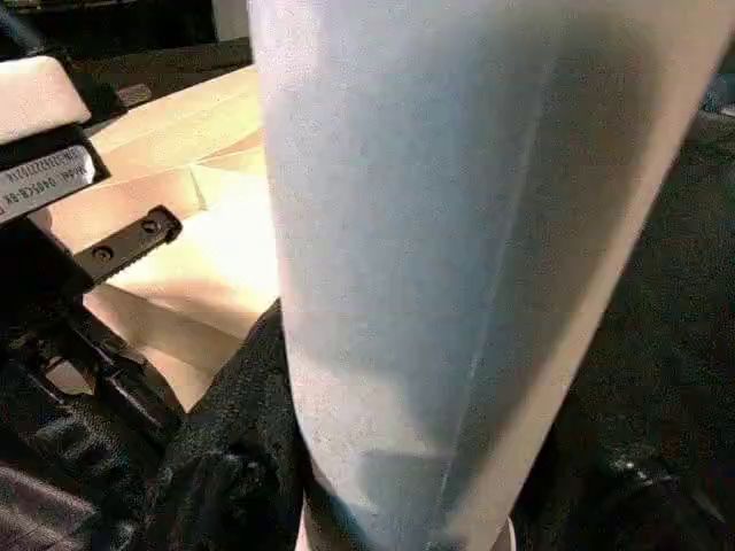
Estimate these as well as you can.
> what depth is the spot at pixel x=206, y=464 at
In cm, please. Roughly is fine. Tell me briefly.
The depth of the spot at pixel x=206, y=464 is 6 cm.
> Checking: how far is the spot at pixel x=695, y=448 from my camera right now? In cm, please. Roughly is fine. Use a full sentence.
The scene depth at the spot at pixel x=695, y=448 is 19 cm.
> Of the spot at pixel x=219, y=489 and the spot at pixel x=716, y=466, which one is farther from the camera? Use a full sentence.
Between the spot at pixel x=716, y=466 and the spot at pixel x=219, y=489, the one lying at greater depth is the spot at pixel x=716, y=466.
